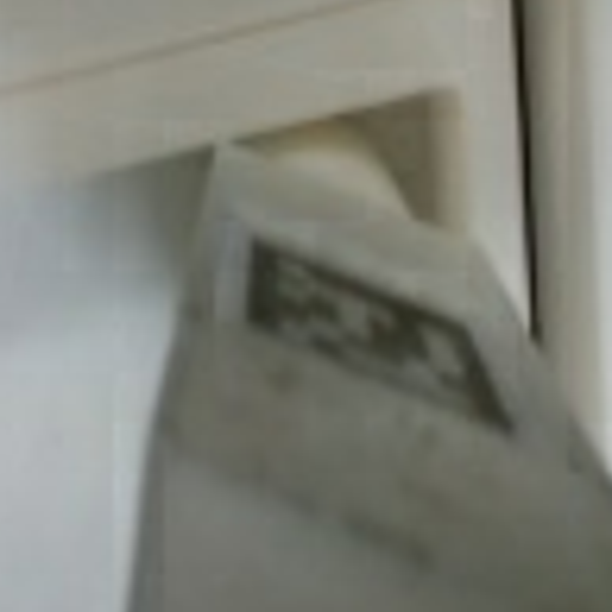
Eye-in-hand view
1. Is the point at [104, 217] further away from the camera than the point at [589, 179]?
yes
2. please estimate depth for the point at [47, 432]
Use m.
0.144
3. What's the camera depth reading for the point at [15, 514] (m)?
0.145
